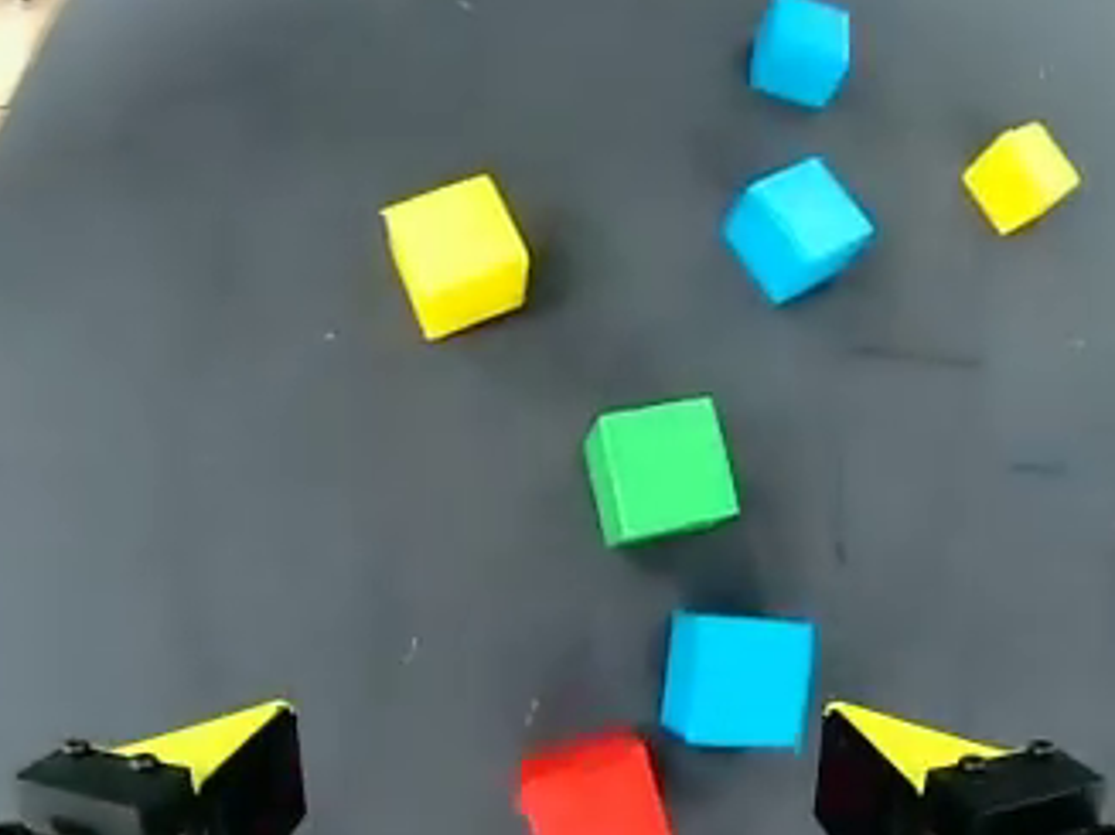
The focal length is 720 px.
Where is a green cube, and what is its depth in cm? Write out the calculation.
Location: (656, 461)
Edges: (647, 408), (672, 532)
Apparent size = sqrt((672 - 647)^2 + (532 - 408)^2) = 126 px
Actual size ≈ 3.0 cm
Distance = focal length * actual size / apparent size = 720 * 3.0 / 126 = 17.1 cm
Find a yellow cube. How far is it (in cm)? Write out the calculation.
Location: (462, 257)
Edges: (400, 278), (520, 231)
Apparent size = sqrt((520 - 400)^2 + (278 - 231)^2) = 129 px
Actual size ≈ 3.3 cm
Distance = focal length * actual size / apparent size = 720 * 3.3 / 129 = 18.4 cm
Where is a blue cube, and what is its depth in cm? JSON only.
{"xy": [741, 673], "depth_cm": 16.0}
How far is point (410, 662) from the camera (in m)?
0.181
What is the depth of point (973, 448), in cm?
21.1
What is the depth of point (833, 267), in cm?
20.8
